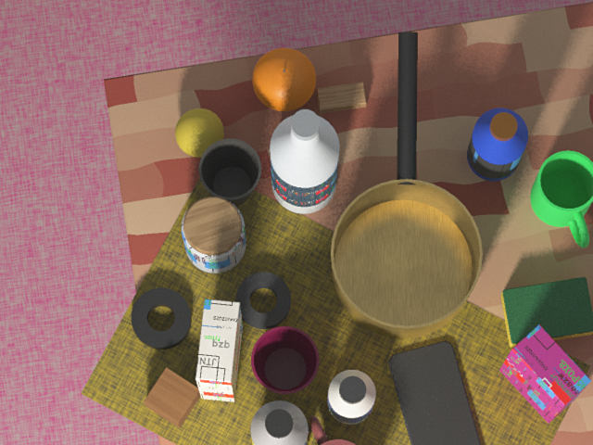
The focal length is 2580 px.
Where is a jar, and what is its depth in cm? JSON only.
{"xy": [214, 235], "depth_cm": 287.2}
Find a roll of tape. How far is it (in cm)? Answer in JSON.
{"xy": [150, 304], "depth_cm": 295.9}
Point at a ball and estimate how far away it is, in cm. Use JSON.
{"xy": [198, 131], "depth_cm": 295.9}
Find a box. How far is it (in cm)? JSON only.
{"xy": [220, 349], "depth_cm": 278.9}
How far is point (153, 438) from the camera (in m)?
3.660
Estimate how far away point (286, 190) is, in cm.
289.3
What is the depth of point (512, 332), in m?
2.939
